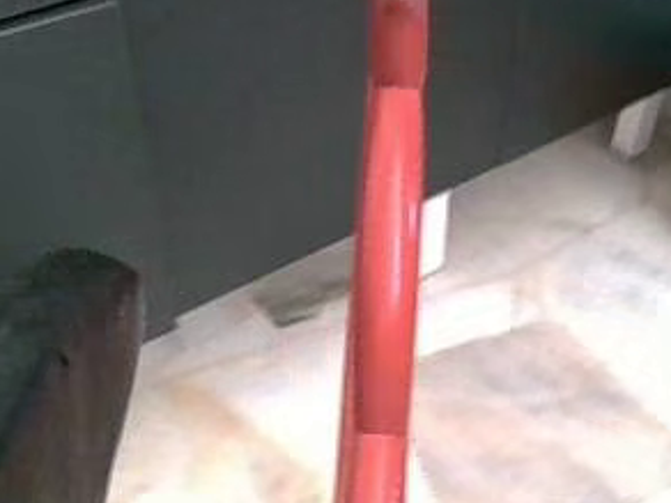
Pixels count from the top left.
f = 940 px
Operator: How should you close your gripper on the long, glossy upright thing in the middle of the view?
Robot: Across its narrow width, gently but firmly
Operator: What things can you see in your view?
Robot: Red bar, dark grey panel, dark brown rounded object, white pieces, pale mottled floor
Operator: What's the as-the-crow-flies distance from the red bar at (x=375, y=377) to the spot at pixel (x=598, y=237) in centimeters? Digits only.
Robot: 112.7
Operator: Please tell me the depth of the spot at pixel (x=577, y=442) as seen from the camera. Give it in centimeters. Digits only.
Robot: 98.0
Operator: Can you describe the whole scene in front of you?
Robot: A shiny red bar runs from the top to the bottom of the view, in front of a large dark grey panel. Below the panel is a pale, mottled floor with some white pieces near the panel's lower edge. A dark brown, rounded object shows at the lower left.
